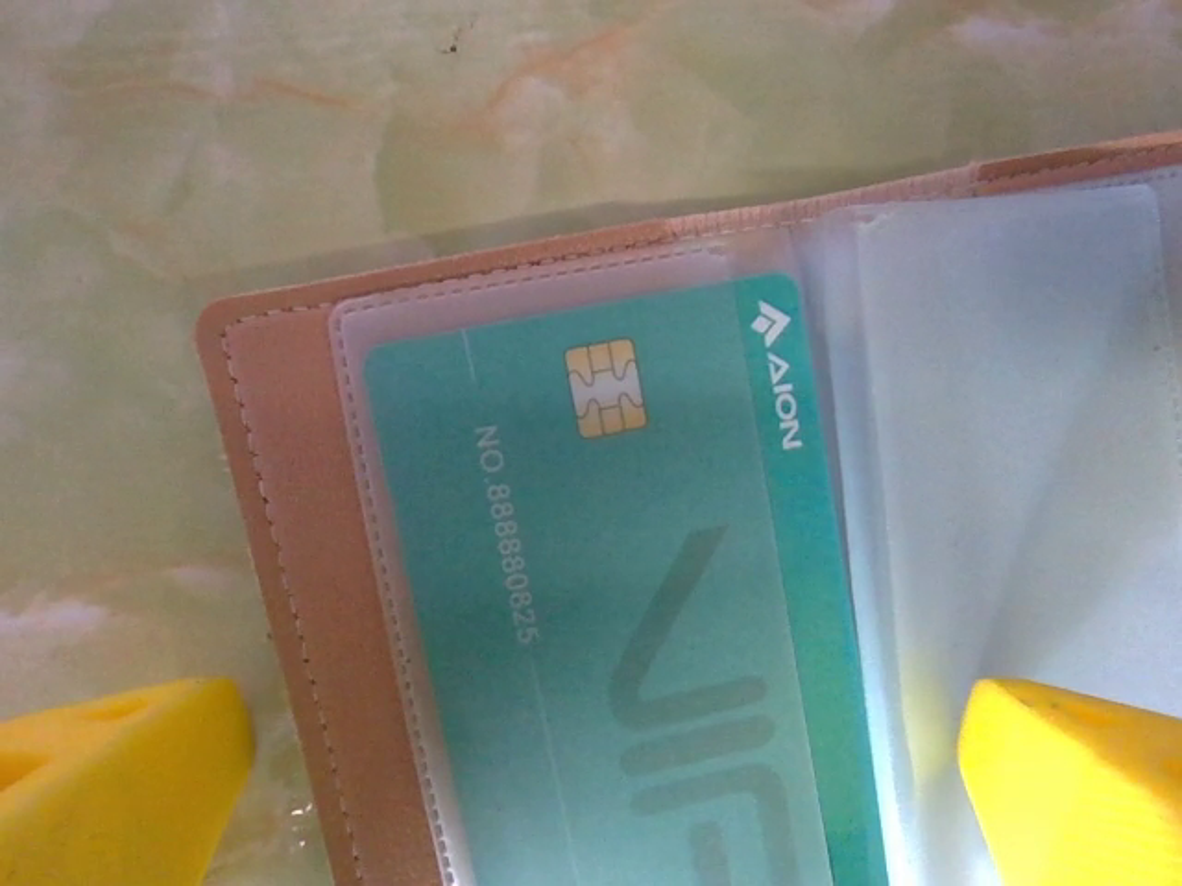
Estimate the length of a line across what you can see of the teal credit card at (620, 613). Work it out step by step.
Physical size ≈ 5.4 cm
Opposite edges: (423, 646), (844, 576)
Apparent size = sqrt((844 - 423)^2 + (646 - 576)^2) = 427 px
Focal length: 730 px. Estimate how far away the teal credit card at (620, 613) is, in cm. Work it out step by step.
Distance from the camera = focal length * physical size / apparent size = 730 * 5.4 / 427 = 9.2 cm
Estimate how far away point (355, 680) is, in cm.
9.0
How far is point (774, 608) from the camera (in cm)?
9.3
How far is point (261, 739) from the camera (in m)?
0.094
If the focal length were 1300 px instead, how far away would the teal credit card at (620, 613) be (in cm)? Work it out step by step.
Distance from the camera = focal length * physical size / apparent size = 1300 * 5.4 / 427 = 16.4 cm
